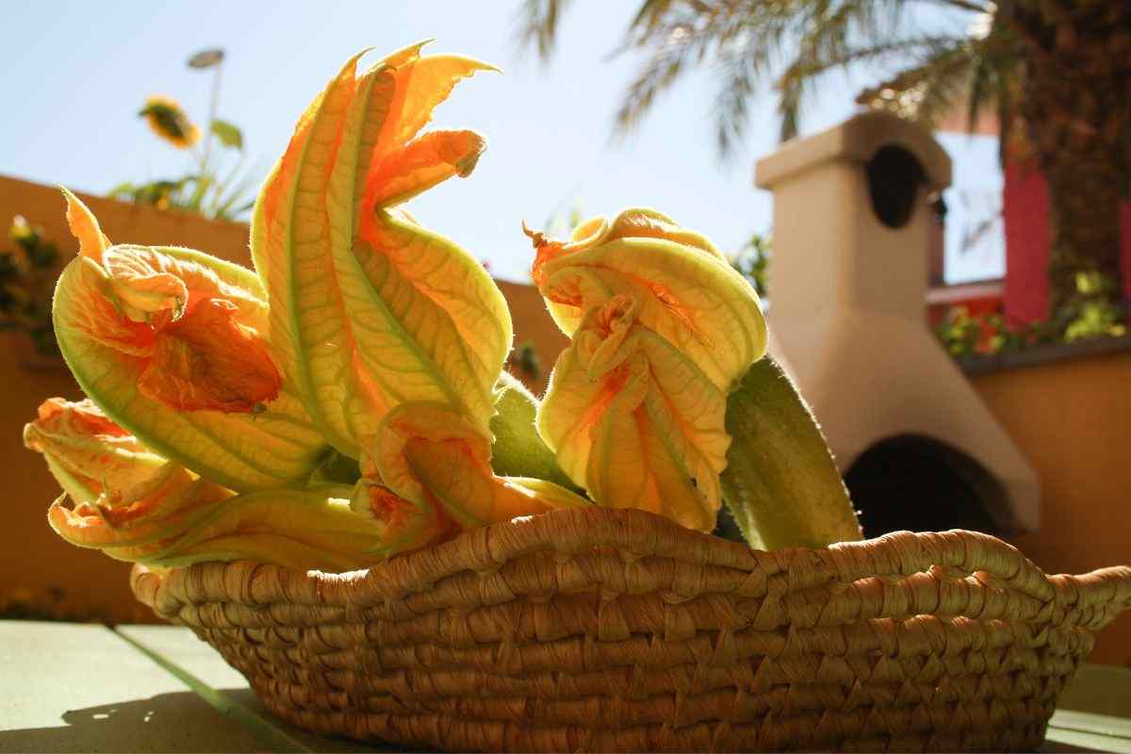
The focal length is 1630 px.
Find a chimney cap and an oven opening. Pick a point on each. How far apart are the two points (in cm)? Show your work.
Chimney cap: pixel (856, 148), depth ≈ 425.3 cm
Oven opening: pixel (924, 488), depth ≈ 453.1 cm
Difference in the image plane ≈ 93.8 cm
Depth difference = 453.1 − 425.3 = 27.8 cm
Distance = √(difference in the image plane² + depth difference²) = √(93.8² + 27.8²) = 97.8 cm
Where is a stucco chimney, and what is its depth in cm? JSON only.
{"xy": [875, 301], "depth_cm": 434.8}
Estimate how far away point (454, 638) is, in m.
1.907
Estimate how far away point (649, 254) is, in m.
1.902
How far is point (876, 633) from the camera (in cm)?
193.5
